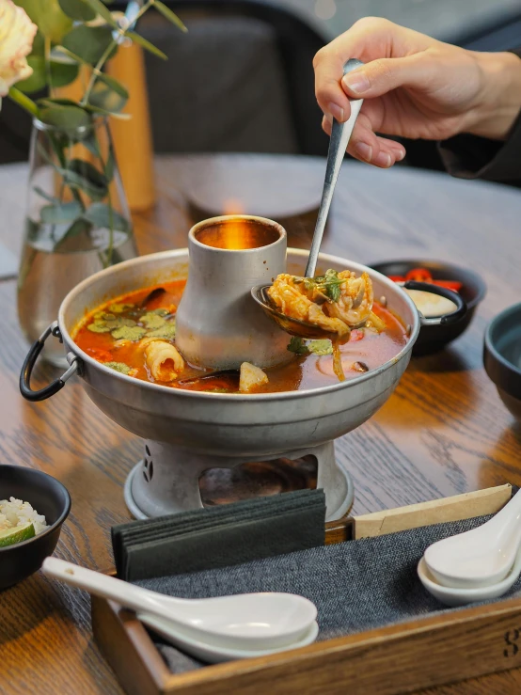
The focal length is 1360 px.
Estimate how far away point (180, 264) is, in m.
0.958
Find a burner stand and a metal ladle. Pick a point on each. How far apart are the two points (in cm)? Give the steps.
Burner stand: pixel (231, 480), depth ≈ 87.3 cm
Metal ladle: pixel (324, 207), depth ≈ 86.6 cm
Gap across the image ≈ 18.4 cm
Depth gap = 87.3 - 86.6 = 0.7 cm
Total distance = √(gap across the image² + depth gap²) = √(18.4² + 0.7²) = 18.4 cm
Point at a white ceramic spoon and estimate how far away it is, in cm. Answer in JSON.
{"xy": [205, 612], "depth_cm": 70.2}
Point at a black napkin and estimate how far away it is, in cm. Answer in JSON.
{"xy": [219, 535], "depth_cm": 74.1}
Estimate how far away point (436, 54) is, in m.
1.020
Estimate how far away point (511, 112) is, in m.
1.147
